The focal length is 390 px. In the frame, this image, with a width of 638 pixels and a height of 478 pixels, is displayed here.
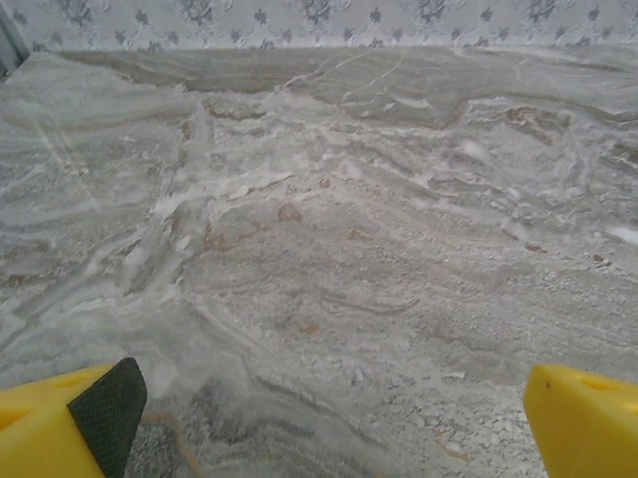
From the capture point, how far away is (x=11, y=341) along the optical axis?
176 millimetres

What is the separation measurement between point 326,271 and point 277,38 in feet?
1.002

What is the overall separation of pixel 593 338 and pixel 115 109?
346 millimetres

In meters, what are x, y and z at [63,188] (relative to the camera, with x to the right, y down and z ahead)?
(-0.163, -0.032, 0.242)

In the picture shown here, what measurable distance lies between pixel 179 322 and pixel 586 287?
0.669 ft

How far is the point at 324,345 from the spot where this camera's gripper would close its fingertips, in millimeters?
85

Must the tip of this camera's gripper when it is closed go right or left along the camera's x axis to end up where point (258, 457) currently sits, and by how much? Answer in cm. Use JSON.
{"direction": "left", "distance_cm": 2.6}

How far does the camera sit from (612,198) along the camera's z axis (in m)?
0.243

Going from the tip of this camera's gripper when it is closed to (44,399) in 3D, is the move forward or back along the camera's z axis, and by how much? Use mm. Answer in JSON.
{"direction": "back", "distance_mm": 21}

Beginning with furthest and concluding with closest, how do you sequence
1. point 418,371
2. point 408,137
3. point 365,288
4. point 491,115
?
point 491,115
point 408,137
point 365,288
point 418,371

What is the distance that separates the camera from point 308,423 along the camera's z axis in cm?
15.5

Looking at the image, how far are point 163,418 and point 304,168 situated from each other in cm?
16.5

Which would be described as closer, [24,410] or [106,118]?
[24,410]

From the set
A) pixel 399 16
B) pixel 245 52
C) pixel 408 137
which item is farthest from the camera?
pixel 399 16

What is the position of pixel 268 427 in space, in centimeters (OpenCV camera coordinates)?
(-2.2, 7.4, 15.4)

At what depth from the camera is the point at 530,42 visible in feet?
1.346

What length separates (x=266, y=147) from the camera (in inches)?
10.69

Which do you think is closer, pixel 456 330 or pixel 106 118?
pixel 456 330

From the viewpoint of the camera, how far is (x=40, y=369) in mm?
167

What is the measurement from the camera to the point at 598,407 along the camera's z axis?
68 millimetres

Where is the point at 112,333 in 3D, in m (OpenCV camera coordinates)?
(-0.098, 0.043, 0.179)

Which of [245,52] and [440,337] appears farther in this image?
[245,52]

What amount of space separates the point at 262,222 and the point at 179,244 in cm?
4.7

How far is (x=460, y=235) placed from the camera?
22.1cm

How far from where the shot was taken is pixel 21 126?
285 millimetres

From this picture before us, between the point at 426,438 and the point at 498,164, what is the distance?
0.188m

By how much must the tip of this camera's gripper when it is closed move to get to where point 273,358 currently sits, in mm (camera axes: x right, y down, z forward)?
(-23, 17, 80)
